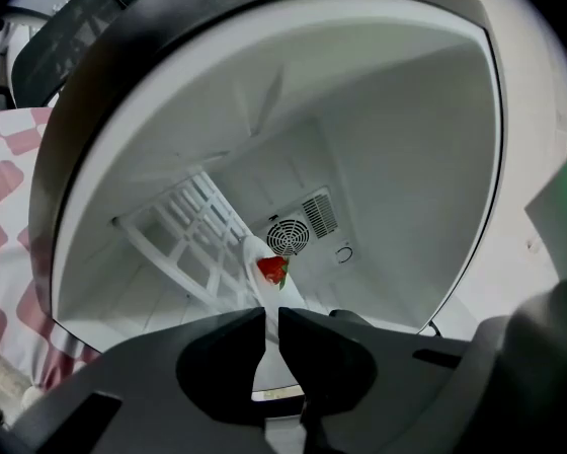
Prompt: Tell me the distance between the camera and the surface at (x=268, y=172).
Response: The scene depth at the surface at (x=268, y=172) is 22.4 centimeters.

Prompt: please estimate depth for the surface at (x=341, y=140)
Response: The surface at (x=341, y=140) has a depth from the camera of 18.6 centimeters.

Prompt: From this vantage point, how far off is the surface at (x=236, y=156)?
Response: The scene depth at the surface at (x=236, y=156) is 20.3 centimeters.

